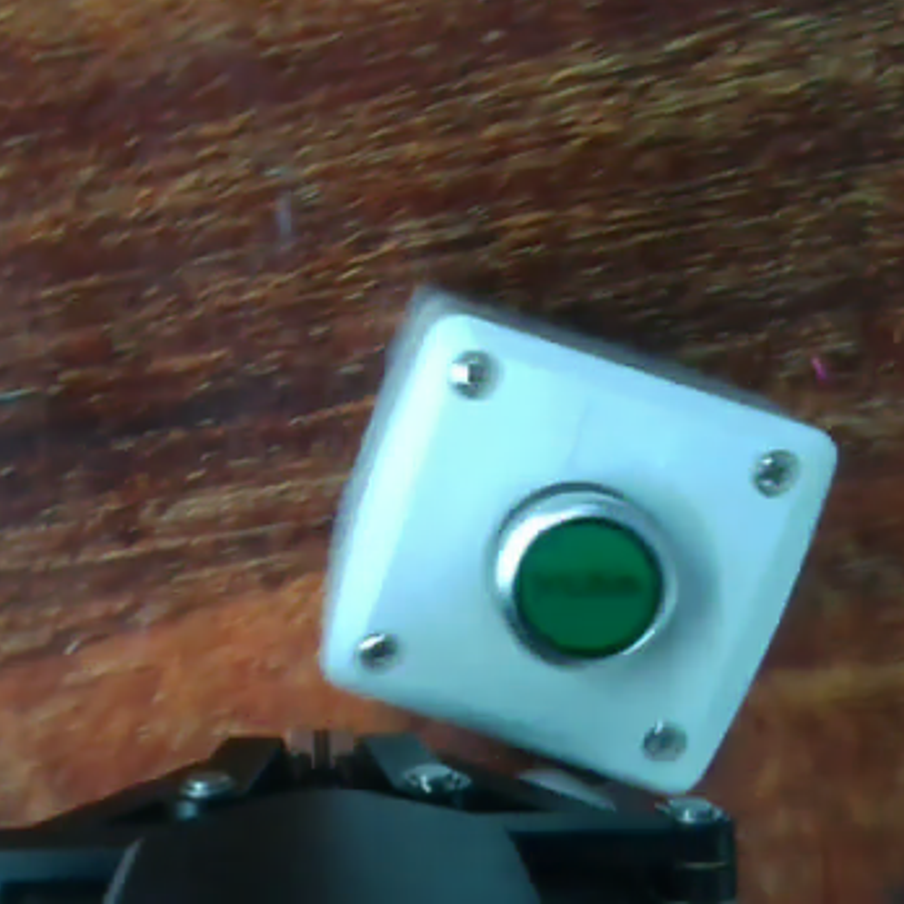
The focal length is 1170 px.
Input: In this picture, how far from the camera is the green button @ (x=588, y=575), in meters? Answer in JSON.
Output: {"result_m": 0.19}
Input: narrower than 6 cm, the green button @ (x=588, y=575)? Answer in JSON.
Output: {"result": true}
